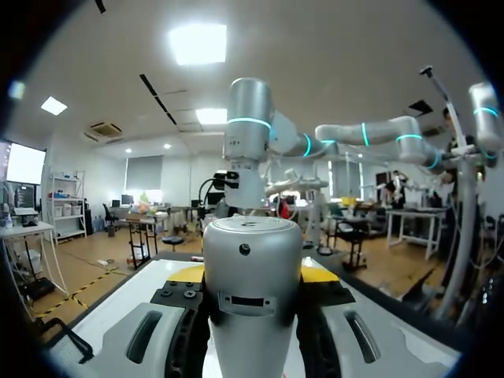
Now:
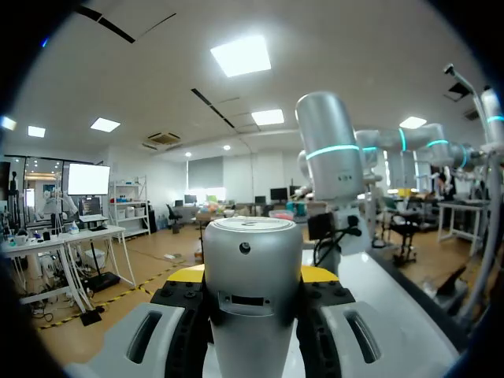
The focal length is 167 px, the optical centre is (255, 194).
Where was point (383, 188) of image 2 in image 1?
[326, 196]
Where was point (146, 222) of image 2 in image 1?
[83, 222]
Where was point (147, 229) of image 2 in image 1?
[83, 230]
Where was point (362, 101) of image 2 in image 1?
[314, 108]
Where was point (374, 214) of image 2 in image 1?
[318, 221]
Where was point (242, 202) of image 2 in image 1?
[178, 206]
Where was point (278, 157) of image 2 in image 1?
[217, 160]
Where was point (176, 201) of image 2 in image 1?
[113, 201]
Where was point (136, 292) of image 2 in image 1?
[70, 303]
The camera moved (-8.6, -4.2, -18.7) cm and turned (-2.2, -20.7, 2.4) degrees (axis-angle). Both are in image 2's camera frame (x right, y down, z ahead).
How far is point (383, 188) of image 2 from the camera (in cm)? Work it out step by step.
Match in image 1: (326, 196)
Lens distortion: too large to triangulate
Depth by eye: about 369.5 cm
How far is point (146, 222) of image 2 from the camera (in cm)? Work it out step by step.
Match in image 1: (83, 222)
Lens distortion: too large to triangulate
Depth by eye: about 407.5 cm
